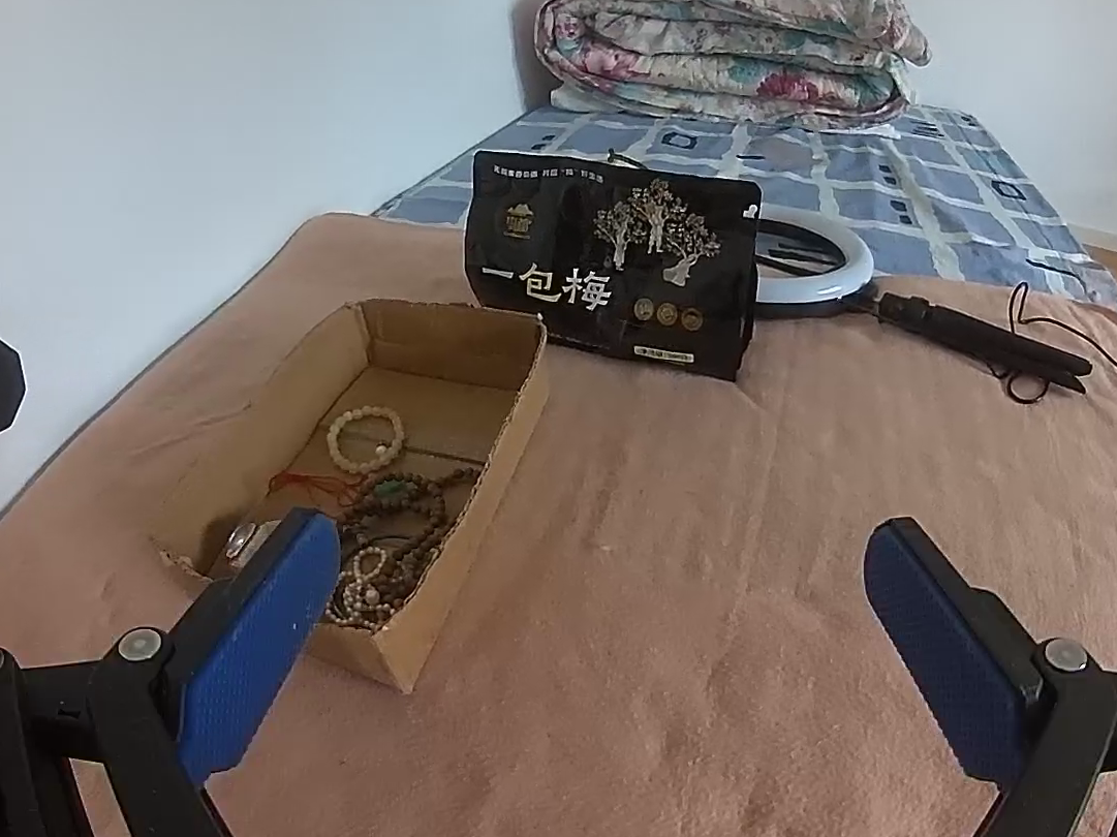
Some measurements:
width of the black snack bag (mm) ... 145
greater camera distance (the black snack bag, the floral quilt located at (708,36)) ... floral quilt
